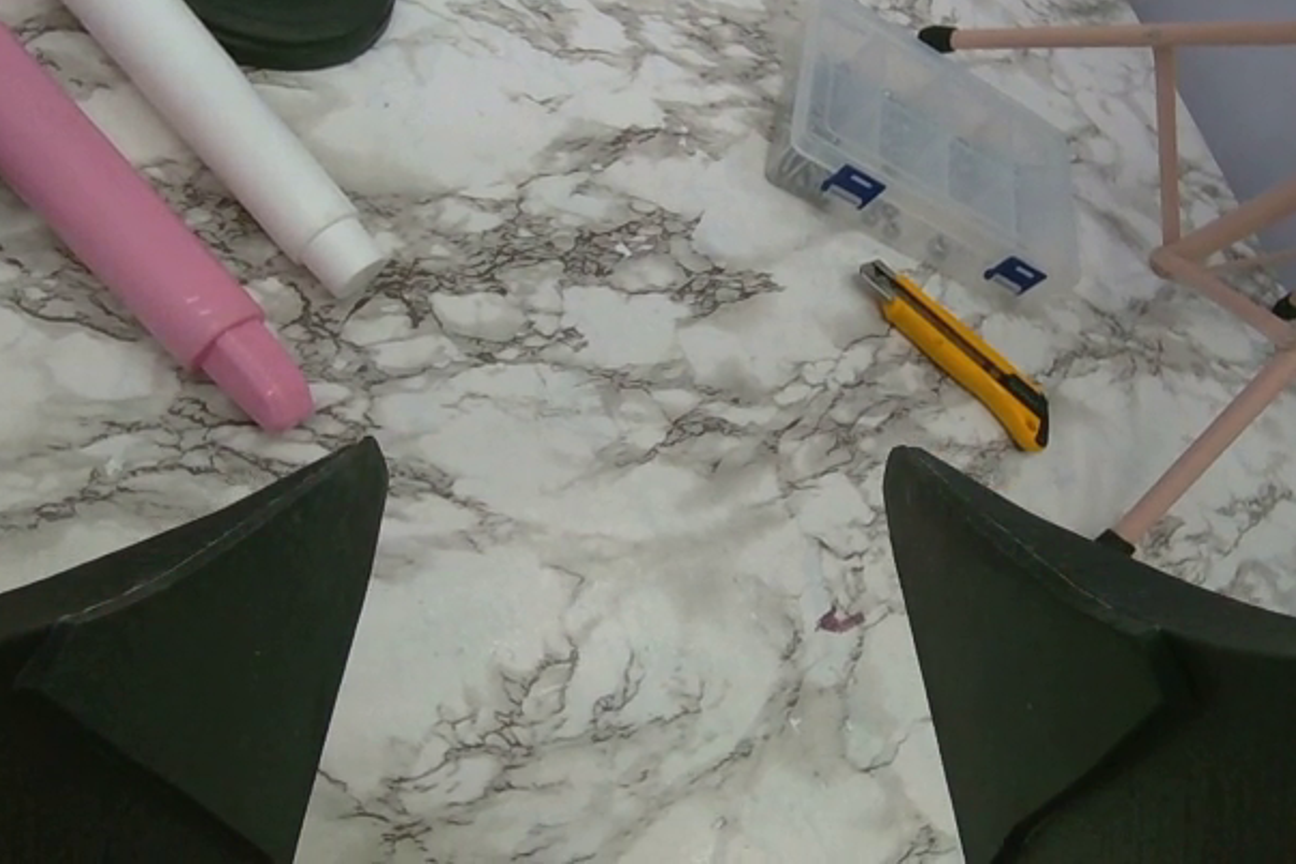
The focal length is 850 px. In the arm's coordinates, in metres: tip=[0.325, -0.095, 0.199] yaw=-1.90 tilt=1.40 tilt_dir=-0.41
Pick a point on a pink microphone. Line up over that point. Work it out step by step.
Pink microphone: at (59, 164)
Where the gripper would land: (418, 644)
Offset right in the picture ≈ -0.145 m
Offset up in the picture ≈ 0.132 m
Picture right, in the arm's axes = (cos(yaw), sin(yaw)) = (cos(-1.90), sin(-1.90)) = (-0.323, -0.946)
Picture up, in the arm's axes = (-sin(yaw), cos(yaw)) = (0.946, -0.323)
Move = offset right × picture right + offset up × picture up = -0.145 × (-0.323, -0.946) + 0.132 × (0.946, -0.323) = (0.172, 0.095) m
Target = tip + move = (0.325, -0.095) + (0.172, 0.095) = (0.497, 0.000) m
Length of the move = √(0.172² + 0.095²) = 0.196 m
Lined up before the move (within 0.02 m)? 0.196 ≥ 0.02, so no
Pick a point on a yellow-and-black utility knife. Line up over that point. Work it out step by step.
Yellow-and-black utility knife: at (948, 342)
Where the gripper would land: (418, 644)
Offset right in the picture ≈ 0.260 m
Offset up in the picture ≈ 0.179 m
Picture right, in the arm's axes = (cos(yaw), sin(yaw)) = (cos(-1.90), sin(-1.90)) = (-0.323, -0.946)
Picture up, in the arm's axes = (-sin(yaw), cos(yaw)) = (0.946, -0.323)
Move = offset right × picture right + offset up × picture up = 0.260 × (-0.323, -0.946) + 0.179 × (0.946, -0.323) = (0.085, -0.304) m
Target = tip + move = (0.325, -0.095) + (0.085, -0.304) = (0.410, -0.399) m
Length of the move = √(0.085² + (-0.304)²) = 0.316 m
Lined up before the move (within 0.02 m)? 0.316 ≥ 0.02, so no
